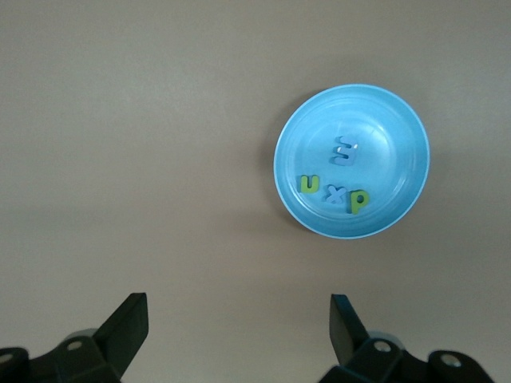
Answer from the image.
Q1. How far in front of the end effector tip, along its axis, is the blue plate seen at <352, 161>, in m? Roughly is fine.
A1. 0.26 m

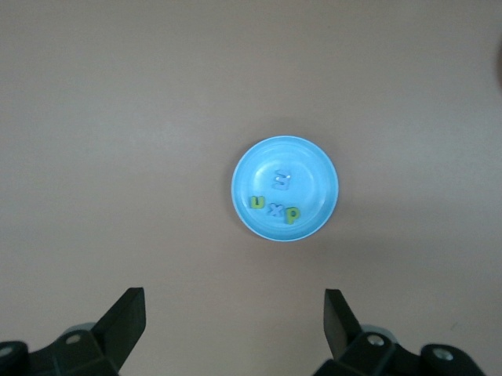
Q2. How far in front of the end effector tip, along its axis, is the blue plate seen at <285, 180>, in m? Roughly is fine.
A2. 0.43 m

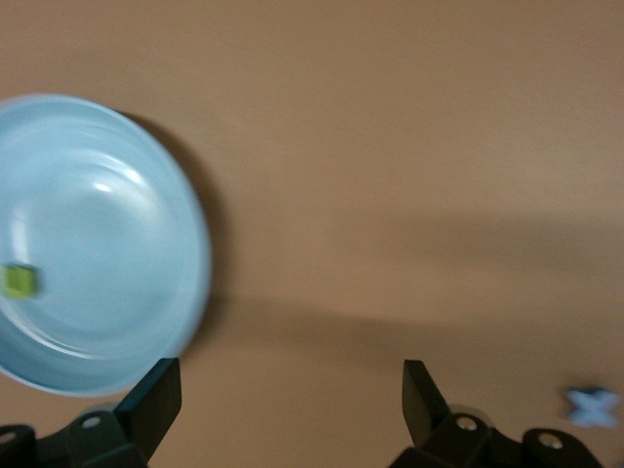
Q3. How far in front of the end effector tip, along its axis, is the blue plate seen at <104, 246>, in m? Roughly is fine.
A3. 0.11 m

